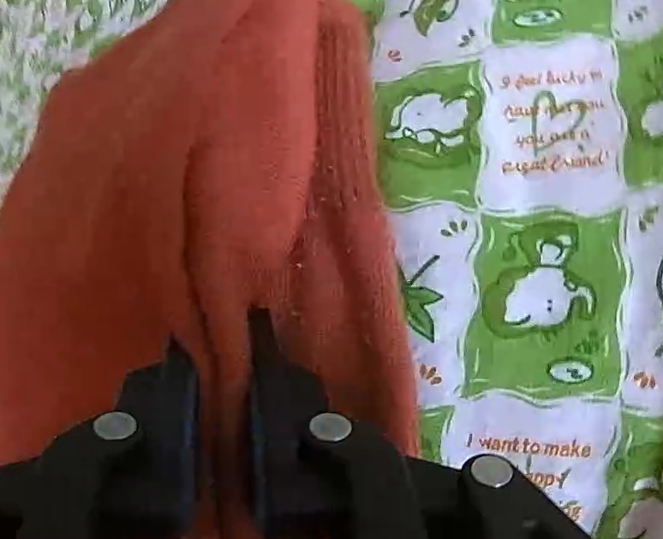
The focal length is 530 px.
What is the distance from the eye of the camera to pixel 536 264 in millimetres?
127

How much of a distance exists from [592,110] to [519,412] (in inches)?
3.12

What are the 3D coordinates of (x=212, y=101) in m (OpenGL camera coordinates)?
(-0.026, 0.038, -0.113)

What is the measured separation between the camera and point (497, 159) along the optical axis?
0.14 meters

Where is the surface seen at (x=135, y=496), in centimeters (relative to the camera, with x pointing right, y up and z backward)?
(-2.6, -3.3, -6.6)

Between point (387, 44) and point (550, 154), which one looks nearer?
point (550, 154)

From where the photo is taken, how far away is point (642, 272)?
11.1 centimetres

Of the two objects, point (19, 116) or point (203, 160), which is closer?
point (203, 160)

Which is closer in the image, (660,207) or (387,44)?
(660,207)

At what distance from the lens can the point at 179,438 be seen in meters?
0.08

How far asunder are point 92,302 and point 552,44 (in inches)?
5.95

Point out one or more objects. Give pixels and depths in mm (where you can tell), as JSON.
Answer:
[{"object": "orange cloth", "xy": [187, 157]}, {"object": "sheet", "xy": [606, 52], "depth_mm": 126}]

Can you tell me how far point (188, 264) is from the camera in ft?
0.34

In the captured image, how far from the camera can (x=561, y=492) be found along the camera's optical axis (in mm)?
107

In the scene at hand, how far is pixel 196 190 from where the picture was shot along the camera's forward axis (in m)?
0.11

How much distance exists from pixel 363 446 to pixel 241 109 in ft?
0.25

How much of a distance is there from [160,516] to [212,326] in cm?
4.3

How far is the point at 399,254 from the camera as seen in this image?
0.479ft
